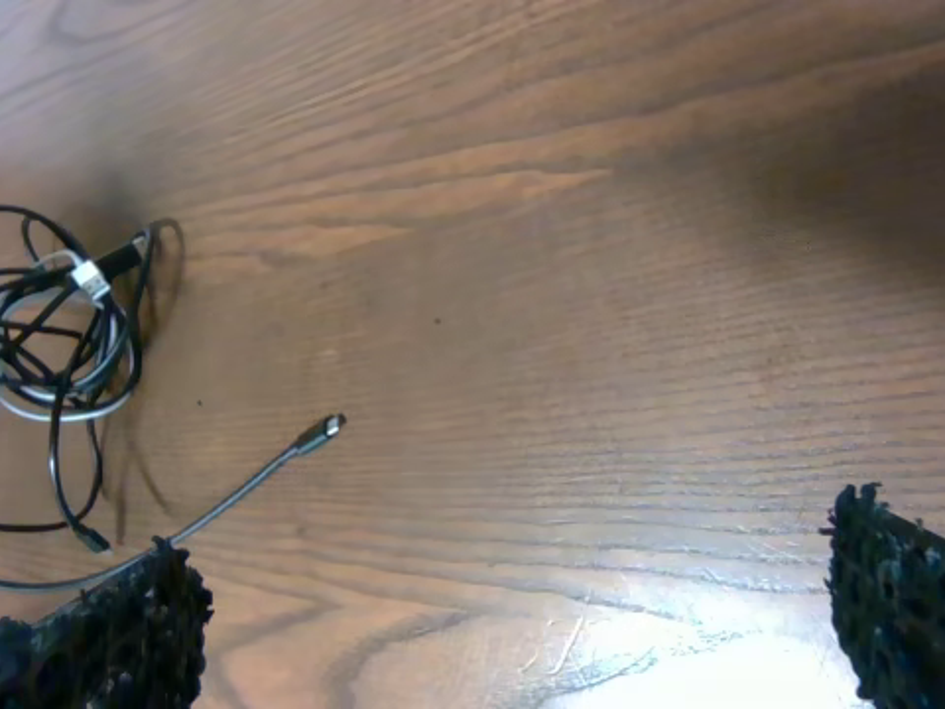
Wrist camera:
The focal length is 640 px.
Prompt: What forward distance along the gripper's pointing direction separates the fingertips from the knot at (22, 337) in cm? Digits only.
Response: 27.9

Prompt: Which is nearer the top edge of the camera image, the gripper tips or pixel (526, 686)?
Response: the gripper tips

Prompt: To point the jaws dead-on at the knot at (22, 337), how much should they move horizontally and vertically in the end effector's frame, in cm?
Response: left 28.6 / down 8.1

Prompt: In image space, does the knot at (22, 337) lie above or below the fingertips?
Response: above

